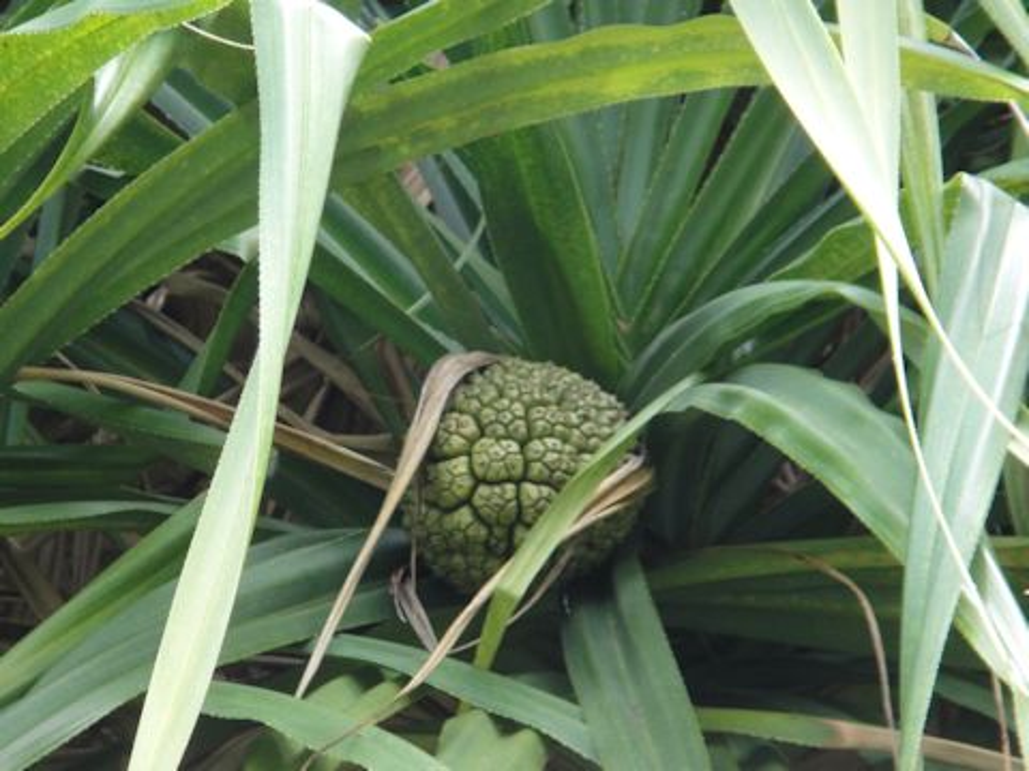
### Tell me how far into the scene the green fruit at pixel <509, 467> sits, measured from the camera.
approximately 201.3 cm

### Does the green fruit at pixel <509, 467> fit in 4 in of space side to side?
nope

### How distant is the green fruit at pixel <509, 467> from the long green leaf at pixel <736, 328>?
approximately 19.6 cm

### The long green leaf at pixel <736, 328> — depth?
approximately 199.1 cm

